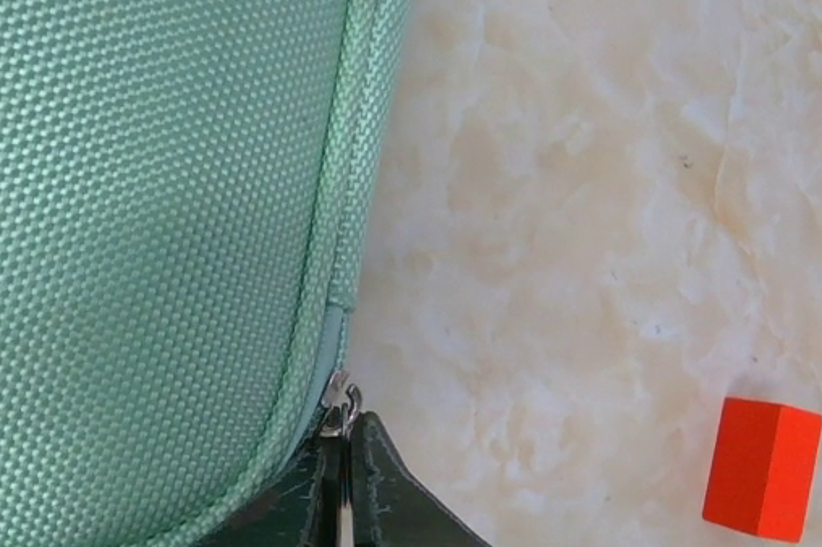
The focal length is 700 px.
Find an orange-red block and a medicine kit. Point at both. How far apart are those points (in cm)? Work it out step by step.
Orange-red block: pixel (762, 468), depth ≈ 25.9 cm
Medicine kit: pixel (5, 230), depth ≈ 10.4 cm
Gap across the image ≈ 21.2 cm
Depth gap = 25.9 − 10.4 = 15.5 cm
Distance = √(gap across the image² + depth gap²) = √(21.2² + 15.5²) = 26.3 cm
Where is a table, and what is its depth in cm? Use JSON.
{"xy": [588, 133], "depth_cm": 24.8}
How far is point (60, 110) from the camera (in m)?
0.105
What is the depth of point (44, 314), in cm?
10.7
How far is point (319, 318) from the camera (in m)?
0.126
